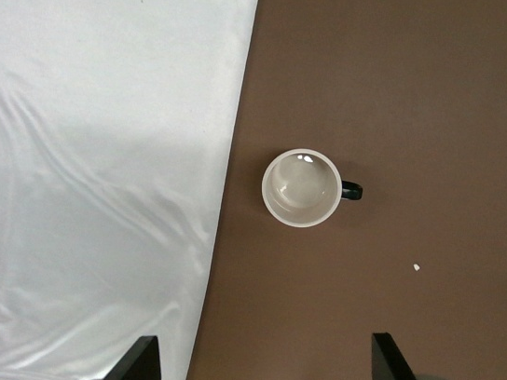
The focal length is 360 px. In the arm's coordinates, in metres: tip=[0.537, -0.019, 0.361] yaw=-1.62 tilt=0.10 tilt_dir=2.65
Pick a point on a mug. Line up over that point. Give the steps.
Mug: at (303, 187)
Spot straight below the gripper: (290, 198)
Offset right in the picture ≈ 0.017 m
Offset up in the picture ≈ 0.015 m
Picture right, in the arm's axes = (cos(yaw), sin(yaw)) = (cos(-1.62), sin(-1.62)) = (-0.049, -0.999)
Picture up, in the arm's axes = (-sin(yaw), cos(yaw)) = (0.999, -0.049)
Move = offset right × picture right + offset up × picture up = 0.017 × (-0.049, -0.999) + 0.015 × (0.999, -0.049) = (0.014, -0.018) m
Target = tip + move = (0.537, -0.019) + (0.014, -0.018) = (0.551, -0.037) m
Length of the move = √(0.014² + (-0.018)²) = 0.023 m
Lined up already (within 0.02 m)? 0.023 ≥ 0.02, so no
